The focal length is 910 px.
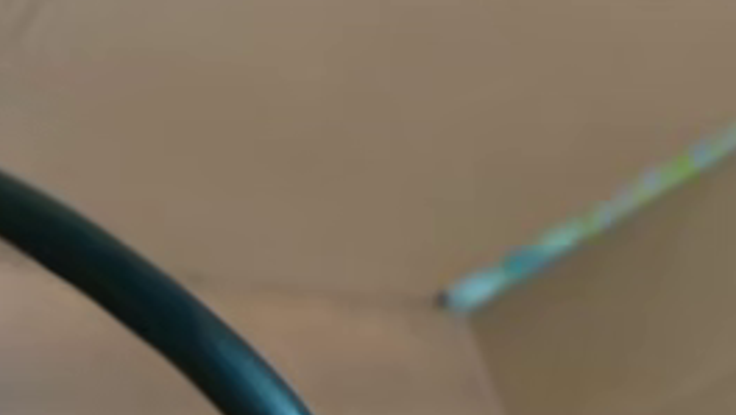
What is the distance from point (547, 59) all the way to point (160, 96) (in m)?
0.309

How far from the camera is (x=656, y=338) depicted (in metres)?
1.019

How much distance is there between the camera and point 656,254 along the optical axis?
1.034 meters

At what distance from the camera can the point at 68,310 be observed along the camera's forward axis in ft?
2.483

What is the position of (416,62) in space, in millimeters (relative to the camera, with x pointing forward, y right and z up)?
(691, 38, 110)

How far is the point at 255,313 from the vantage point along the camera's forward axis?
0.913 meters

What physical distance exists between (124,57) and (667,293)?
68.7 cm

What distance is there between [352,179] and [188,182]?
152 mm

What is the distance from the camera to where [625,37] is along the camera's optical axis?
2.415 ft

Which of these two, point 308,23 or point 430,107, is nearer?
point 308,23

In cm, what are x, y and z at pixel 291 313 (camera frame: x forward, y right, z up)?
(95.1, -7.8, -11.0)

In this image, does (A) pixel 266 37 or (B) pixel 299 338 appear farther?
(B) pixel 299 338

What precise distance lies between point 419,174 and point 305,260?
165 mm

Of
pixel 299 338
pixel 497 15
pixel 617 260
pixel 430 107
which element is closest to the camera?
pixel 497 15

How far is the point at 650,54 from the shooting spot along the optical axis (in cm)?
77.0

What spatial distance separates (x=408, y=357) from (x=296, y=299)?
0.549ft

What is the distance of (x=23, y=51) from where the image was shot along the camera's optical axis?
0.559 meters

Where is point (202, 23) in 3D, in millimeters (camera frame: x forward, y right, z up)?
(586, -104, 117)

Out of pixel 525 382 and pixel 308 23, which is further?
pixel 525 382

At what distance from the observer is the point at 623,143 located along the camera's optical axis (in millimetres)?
912

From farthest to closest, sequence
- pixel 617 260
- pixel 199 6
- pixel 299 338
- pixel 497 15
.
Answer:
pixel 617 260 > pixel 299 338 > pixel 497 15 > pixel 199 6

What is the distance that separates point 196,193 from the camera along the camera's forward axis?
75.9cm

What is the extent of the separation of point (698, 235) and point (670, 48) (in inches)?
12.05
